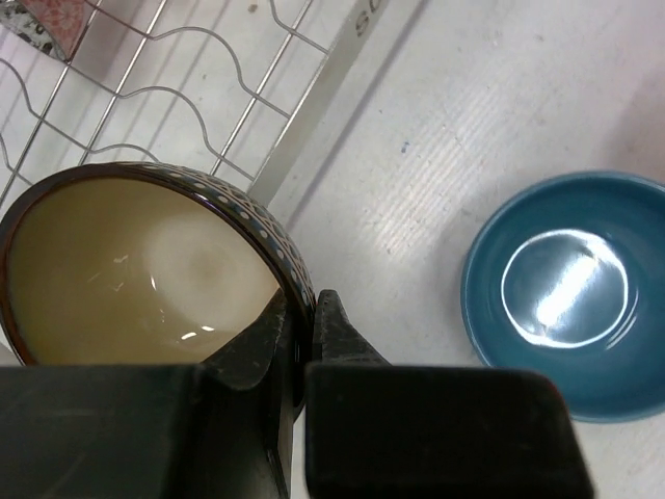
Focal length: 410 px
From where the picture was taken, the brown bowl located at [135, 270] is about 6.6 inches away.
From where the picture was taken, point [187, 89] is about 11.1 inches away.
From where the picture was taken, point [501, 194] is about 9.3 inches away.
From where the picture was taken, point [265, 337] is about 3.8 inches away.
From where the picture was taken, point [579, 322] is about 8.8 inches away.
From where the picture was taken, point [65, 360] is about 6.1 inches away.
